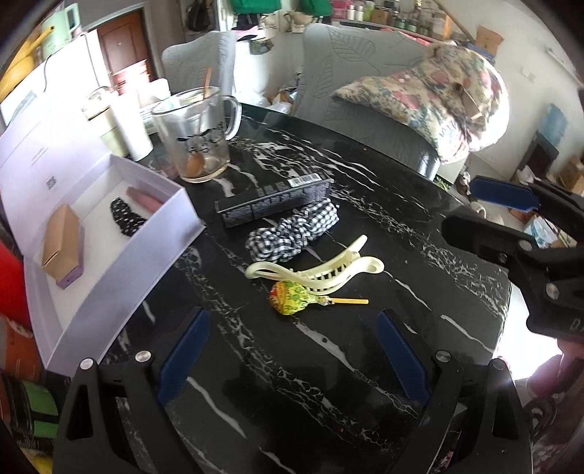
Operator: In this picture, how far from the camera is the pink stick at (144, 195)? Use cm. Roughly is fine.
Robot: 23 cm
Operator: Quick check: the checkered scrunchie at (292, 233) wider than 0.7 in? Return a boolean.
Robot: True
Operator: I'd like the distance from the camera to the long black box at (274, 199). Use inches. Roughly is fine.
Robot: 8 in
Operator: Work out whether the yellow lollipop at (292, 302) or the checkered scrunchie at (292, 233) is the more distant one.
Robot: The checkered scrunchie
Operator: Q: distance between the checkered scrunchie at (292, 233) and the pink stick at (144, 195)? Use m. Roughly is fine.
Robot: 0.20 m
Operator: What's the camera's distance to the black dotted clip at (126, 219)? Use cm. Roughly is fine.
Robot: 20 cm
